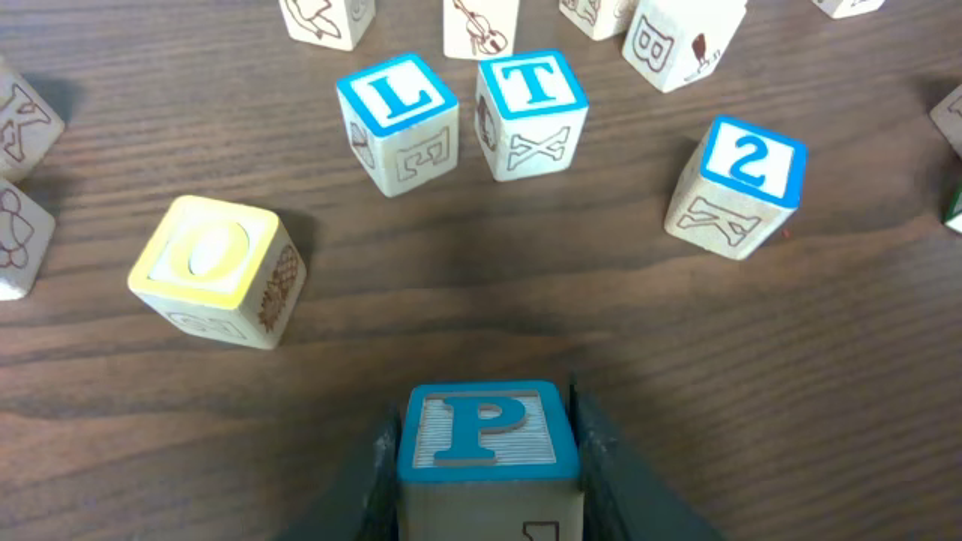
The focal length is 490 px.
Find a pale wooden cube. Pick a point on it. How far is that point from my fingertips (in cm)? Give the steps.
Where the fingertips would meet: pixel (475, 447), depth: about 9.5 cm
Pale wooden cube: pixel (737, 197), depth: about 14.6 cm
Ahead = object depth - fingertip depth = 14.6 - 9.5 = 5.1 cm
Right of the fingertips: about 7.9 cm
Down from the fingertips: about -5.6 cm
Distance = sqrt(ahead^2 + right^2 + down^2) = sqrt(5.1^2 + 7.9^2 + (-5.6)^2) = 10.9 cm
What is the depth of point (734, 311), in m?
0.157
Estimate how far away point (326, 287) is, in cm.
15.5
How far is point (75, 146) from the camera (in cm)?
17.8
